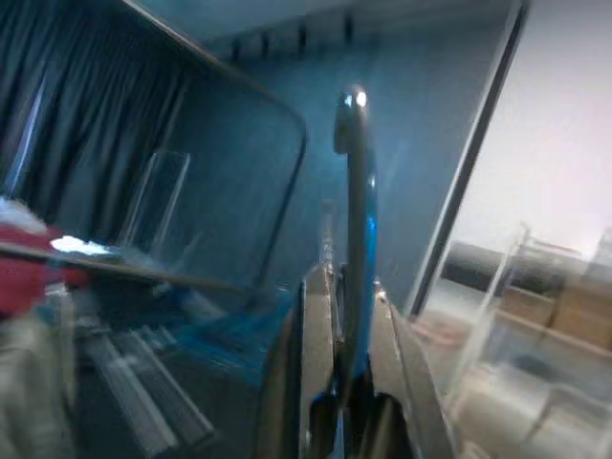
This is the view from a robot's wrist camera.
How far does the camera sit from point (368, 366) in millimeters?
78 millimetres
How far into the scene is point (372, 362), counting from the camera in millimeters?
75 millimetres
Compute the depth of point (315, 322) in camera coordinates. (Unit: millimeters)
79 millimetres
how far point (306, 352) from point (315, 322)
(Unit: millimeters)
8 millimetres
